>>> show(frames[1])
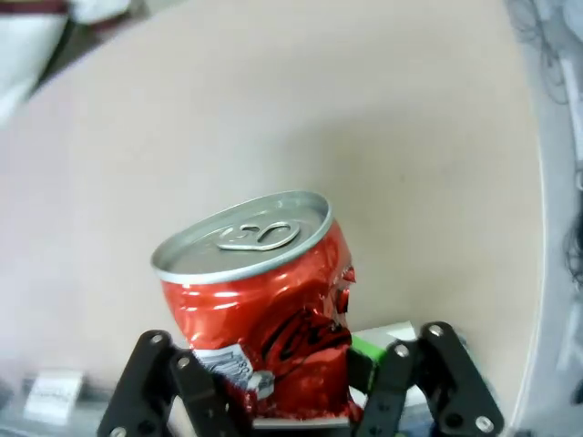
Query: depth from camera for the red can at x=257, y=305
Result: ~95 millimetres
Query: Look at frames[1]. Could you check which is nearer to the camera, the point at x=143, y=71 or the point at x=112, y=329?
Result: the point at x=143, y=71
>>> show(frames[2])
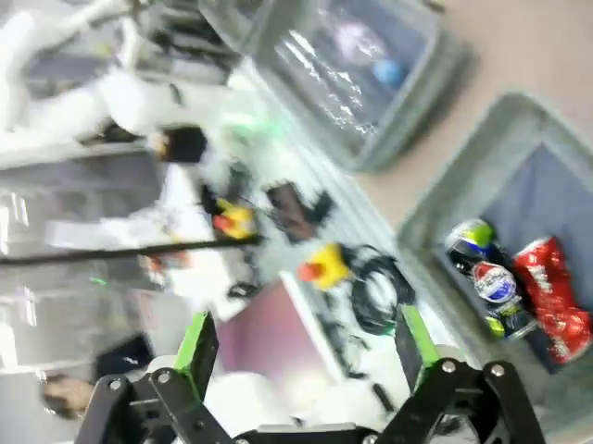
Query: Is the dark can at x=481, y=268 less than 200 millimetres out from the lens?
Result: no
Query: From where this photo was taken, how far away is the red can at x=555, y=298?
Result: ~259 millimetres
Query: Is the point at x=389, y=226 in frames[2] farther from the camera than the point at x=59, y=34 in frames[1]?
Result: yes
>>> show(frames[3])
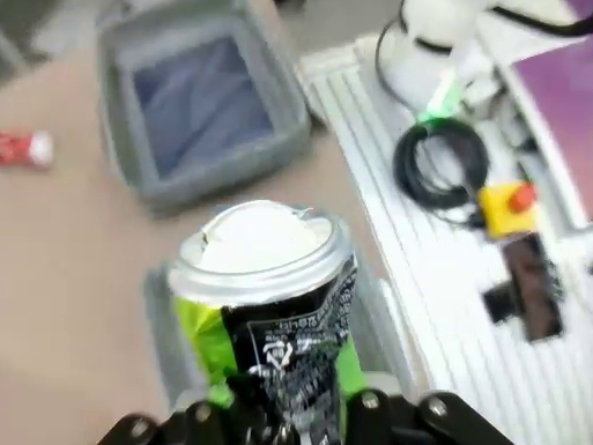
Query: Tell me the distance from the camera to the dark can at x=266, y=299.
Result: ~105 millimetres
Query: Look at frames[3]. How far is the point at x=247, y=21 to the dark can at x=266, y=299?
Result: ~570 millimetres
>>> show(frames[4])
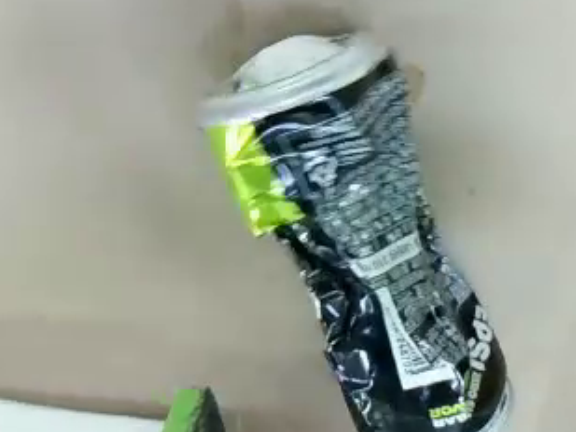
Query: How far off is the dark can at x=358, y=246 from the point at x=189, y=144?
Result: ~70 millimetres
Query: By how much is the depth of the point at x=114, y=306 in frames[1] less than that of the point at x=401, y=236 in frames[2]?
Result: 55 millimetres
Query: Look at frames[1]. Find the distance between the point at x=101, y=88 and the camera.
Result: ~232 millimetres
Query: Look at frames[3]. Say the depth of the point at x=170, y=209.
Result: ~490 millimetres
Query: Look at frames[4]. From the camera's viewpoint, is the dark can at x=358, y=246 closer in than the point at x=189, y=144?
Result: yes
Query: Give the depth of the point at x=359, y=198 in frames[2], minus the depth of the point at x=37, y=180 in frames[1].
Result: 414 millimetres
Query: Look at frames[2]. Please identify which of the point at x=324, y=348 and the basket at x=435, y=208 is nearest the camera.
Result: the basket at x=435, y=208
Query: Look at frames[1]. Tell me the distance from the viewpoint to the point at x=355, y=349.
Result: ~108 millimetres
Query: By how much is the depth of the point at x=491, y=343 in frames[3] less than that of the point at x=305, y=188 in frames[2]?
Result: 223 millimetres
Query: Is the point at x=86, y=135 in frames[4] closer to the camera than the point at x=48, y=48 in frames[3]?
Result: yes
